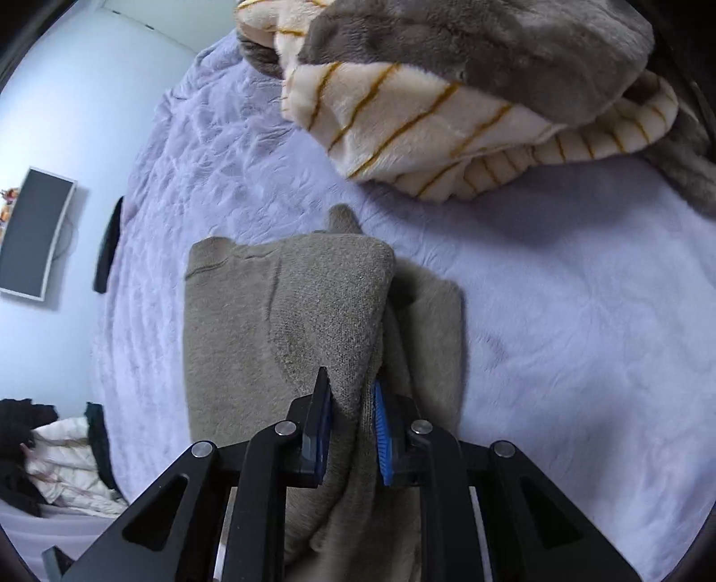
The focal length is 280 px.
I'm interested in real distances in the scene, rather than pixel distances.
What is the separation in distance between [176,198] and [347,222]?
1.156 feet

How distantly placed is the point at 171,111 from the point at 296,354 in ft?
3.516

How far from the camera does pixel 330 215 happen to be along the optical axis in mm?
170

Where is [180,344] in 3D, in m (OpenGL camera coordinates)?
(-0.215, -0.050, -0.296)

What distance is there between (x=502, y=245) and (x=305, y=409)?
0.385ft

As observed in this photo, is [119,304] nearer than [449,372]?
No

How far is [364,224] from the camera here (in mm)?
167

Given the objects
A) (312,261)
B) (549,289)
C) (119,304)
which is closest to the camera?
(549,289)

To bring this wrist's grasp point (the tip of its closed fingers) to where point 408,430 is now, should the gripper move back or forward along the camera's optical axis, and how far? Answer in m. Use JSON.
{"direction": "back", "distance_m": 0.056}

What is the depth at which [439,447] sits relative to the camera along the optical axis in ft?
0.209

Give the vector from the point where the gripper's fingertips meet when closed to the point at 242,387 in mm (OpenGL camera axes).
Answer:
(-69, -14, -28)

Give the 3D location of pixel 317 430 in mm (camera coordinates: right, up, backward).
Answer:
(-10, -36, -74)

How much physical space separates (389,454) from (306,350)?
7.3cm

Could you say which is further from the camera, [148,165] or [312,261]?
[148,165]

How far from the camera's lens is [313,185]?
0.194 meters

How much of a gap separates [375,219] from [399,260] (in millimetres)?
35

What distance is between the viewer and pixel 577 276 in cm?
9.7

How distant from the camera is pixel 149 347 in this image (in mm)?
355

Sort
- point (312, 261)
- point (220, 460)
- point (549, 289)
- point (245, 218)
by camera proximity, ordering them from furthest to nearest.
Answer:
point (245, 218), point (312, 261), point (549, 289), point (220, 460)

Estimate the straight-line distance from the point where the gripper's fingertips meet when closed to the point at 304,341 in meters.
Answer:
0.031

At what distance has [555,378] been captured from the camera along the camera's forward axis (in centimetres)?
9.7

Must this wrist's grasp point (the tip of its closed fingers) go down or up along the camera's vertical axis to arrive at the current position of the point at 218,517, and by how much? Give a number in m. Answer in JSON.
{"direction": "down", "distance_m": 0.019}

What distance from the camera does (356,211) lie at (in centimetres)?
17.1

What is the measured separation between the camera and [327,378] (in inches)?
4.24

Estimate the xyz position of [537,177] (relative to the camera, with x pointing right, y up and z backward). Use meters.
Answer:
(0.101, 0.069, -0.113)

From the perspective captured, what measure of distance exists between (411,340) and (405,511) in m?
0.089

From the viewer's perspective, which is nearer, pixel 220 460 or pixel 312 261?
pixel 220 460
